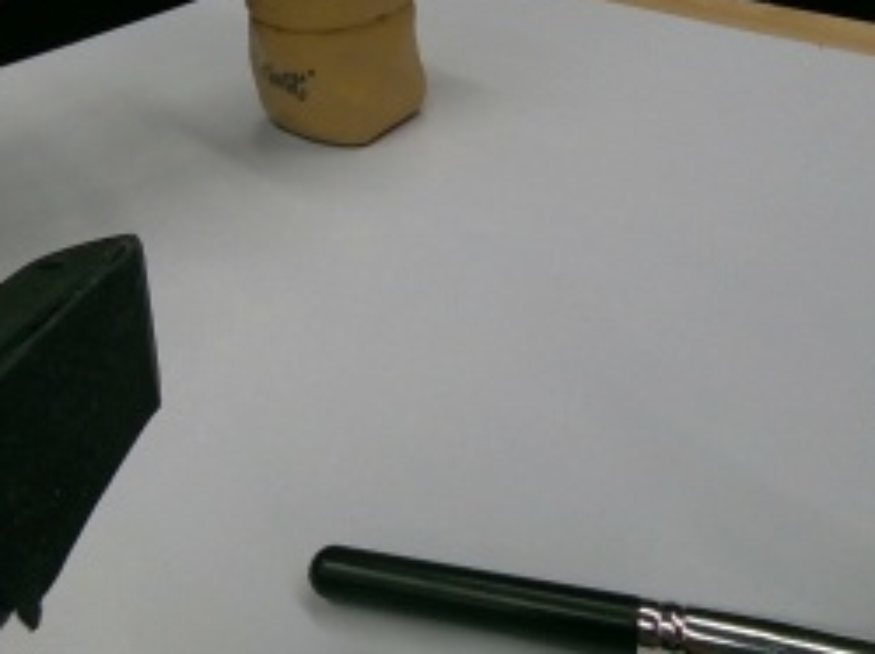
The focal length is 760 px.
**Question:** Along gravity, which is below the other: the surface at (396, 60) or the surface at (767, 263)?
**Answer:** It's the surface at (767, 263).

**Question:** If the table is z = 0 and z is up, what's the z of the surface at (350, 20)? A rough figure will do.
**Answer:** Its height is 58 mm.

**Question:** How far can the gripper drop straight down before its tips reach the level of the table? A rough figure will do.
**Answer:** I'd estimate 96 mm.

